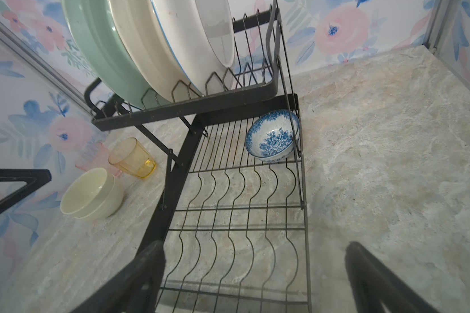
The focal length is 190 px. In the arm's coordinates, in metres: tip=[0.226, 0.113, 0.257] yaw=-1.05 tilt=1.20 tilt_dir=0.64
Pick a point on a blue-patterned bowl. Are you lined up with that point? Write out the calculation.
Blue-patterned bowl: pixel (273, 136)
Where the gripper would land, going straight down: (304, 296)
Offset right in the picture: about -0.018 m
Offset up in the picture: about 0.268 m
Picture right, in the arm's axes = (cos(yaw), sin(yaw)) = (cos(-1.05), sin(-1.05)) = (0.498, -0.867)
Picture up, in the arm's axes = (-sin(yaw), cos(yaw)) = (0.867, 0.498)
Move = offset right * picture right + offset up * picture up = -0.018 * (0.498, -0.867) + 0.268 * (0.867, 0.498) = (0.223, 0.149) m
New position = tip + move = (0.226, 0.113) + (0.223, 0.149) = (0.449, 0.262) m
Distance to move = sqrt(0.223^2 + 0.149^2) = 0.268 m
Lined up (within 0.02 m)? 0.268 >= 0.02, so no
